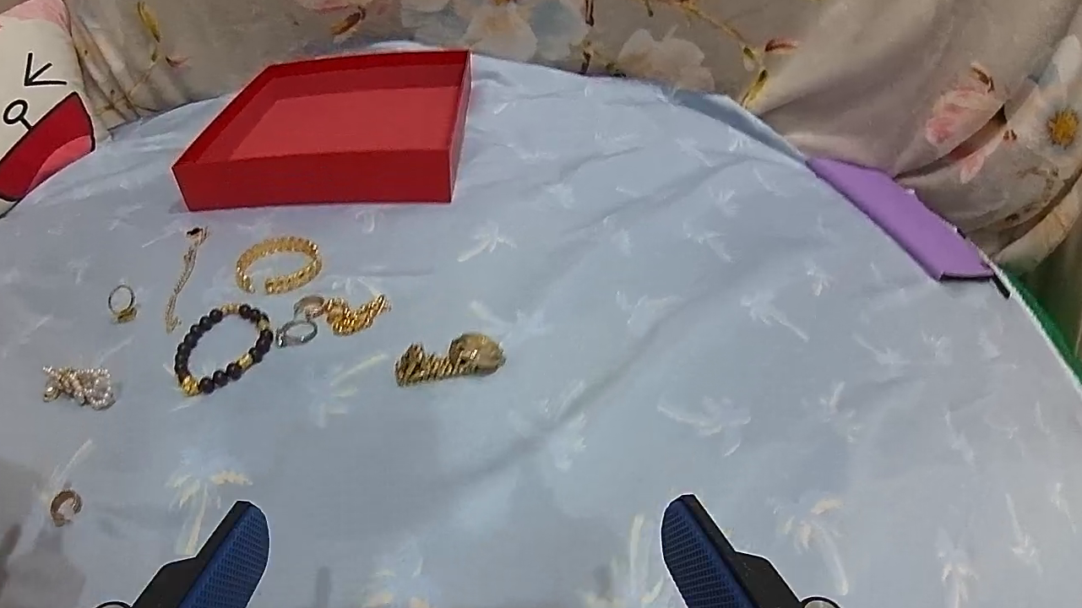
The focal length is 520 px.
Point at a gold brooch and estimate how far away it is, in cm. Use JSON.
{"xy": [452, 359], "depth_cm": 25.5}
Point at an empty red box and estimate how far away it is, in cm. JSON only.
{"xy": [328, 135], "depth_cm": 47.5}
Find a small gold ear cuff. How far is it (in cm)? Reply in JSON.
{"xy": [65, 506], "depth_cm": 18.7}
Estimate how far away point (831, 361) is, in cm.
26.5
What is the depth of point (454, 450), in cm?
22.1
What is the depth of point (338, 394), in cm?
24.5
